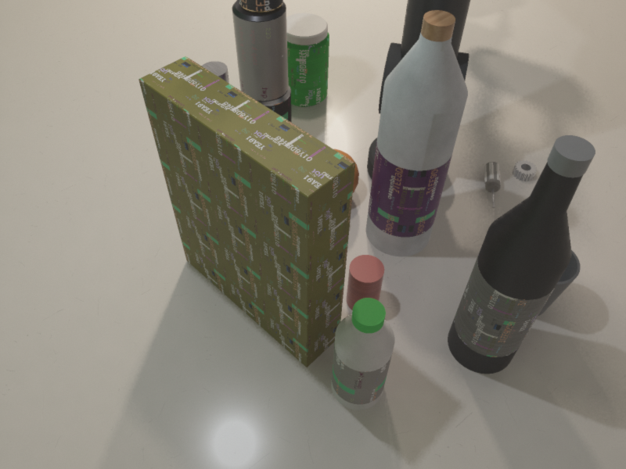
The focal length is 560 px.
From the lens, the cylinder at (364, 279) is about 63 centimeters away.
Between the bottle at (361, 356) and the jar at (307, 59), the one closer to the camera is the bottle.
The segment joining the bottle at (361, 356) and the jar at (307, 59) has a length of 52 centimeters.
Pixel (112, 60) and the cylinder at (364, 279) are 69 centimeters apart.
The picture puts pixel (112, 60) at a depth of 103 centimeters.
